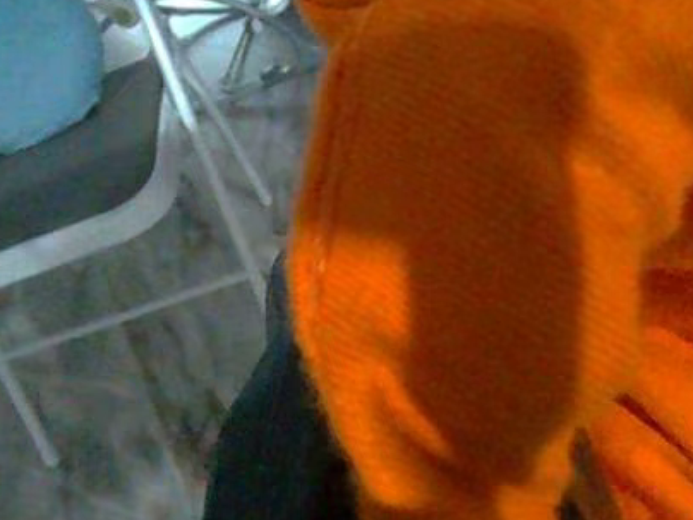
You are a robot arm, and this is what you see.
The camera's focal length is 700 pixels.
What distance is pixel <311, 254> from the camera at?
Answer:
5.9 centimetres.
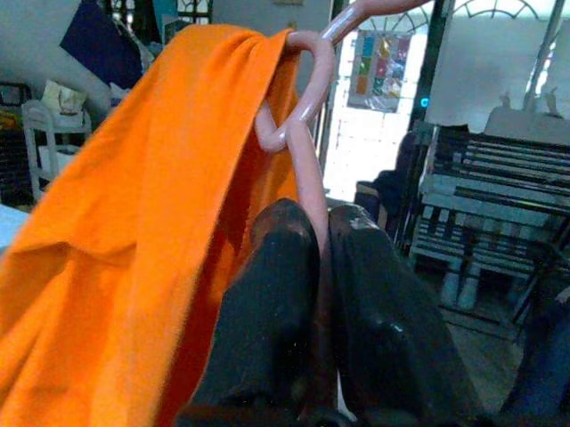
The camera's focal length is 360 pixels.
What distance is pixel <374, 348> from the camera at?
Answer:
5.9 centimetres.
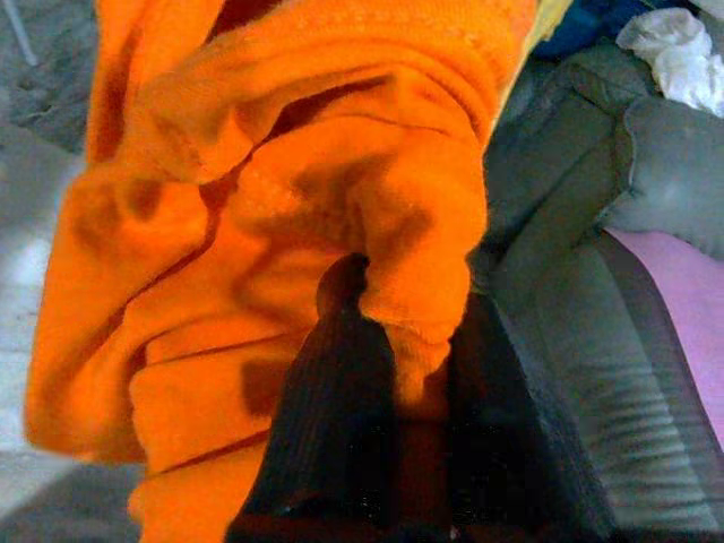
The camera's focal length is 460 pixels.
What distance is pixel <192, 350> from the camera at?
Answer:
10.7 centimetres.
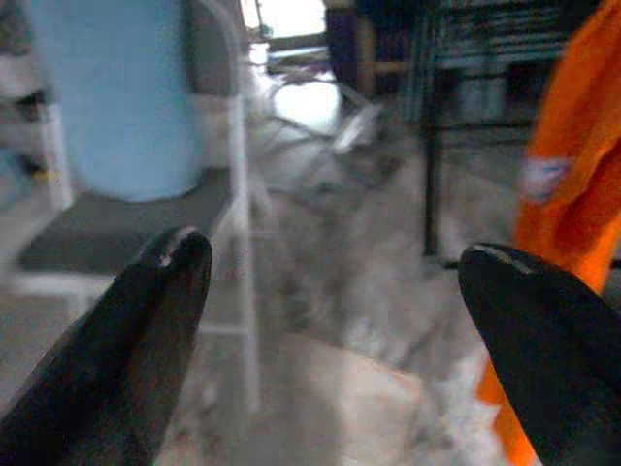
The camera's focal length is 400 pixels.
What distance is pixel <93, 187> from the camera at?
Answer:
76.9 centimetres.
